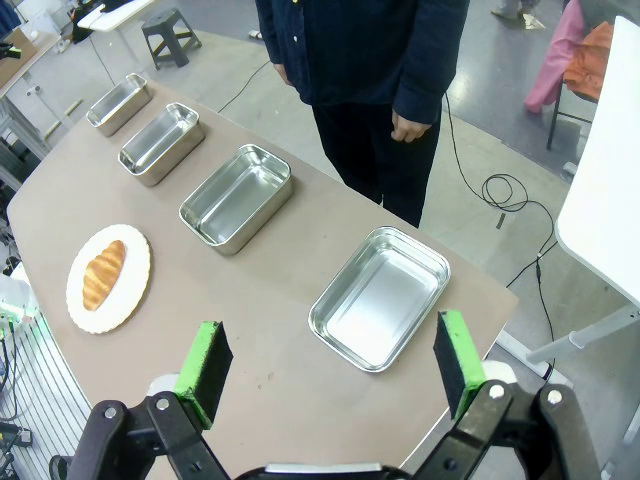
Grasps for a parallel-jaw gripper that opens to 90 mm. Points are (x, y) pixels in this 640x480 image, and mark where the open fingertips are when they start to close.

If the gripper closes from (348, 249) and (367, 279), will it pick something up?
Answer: Yes

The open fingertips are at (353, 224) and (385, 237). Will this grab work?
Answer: No

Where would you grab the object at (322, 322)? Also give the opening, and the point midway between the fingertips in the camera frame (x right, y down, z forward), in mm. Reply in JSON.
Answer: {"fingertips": [[412, 306], [437, 319]], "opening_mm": 39, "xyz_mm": [144, 90, 480]}

